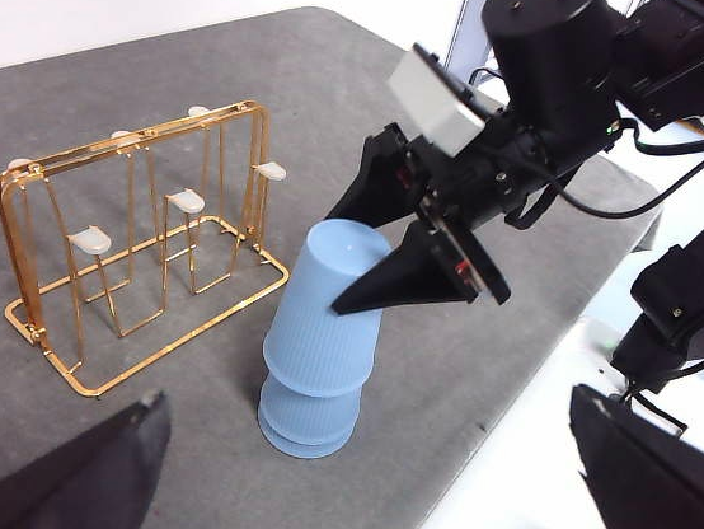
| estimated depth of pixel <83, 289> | 556 millimeters |
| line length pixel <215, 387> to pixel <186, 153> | 363 millimeters |
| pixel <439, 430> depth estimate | 516 millimeters |
